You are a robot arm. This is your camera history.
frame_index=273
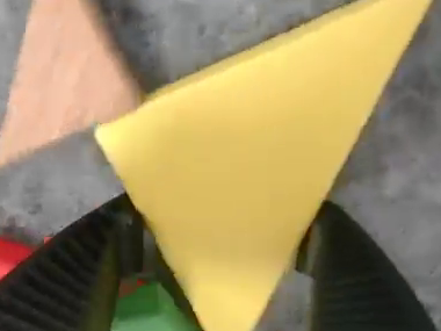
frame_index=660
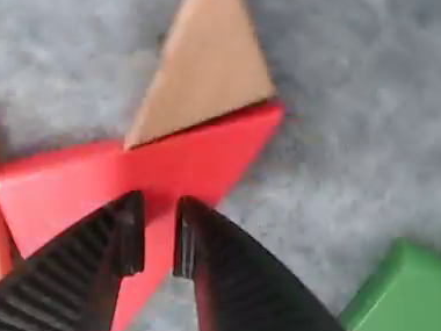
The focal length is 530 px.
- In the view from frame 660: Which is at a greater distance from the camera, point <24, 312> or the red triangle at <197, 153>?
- The red triangle at <197, 153>
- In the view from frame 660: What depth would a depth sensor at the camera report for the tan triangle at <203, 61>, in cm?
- Around 10.4 centimetres
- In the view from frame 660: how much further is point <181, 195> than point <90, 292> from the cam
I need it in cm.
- Around 3.0 centimetres
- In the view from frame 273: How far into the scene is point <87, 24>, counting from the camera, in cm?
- Around 9.3 centimetres
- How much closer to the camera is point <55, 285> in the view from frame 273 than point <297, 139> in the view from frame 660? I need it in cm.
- 2.9 centimetres
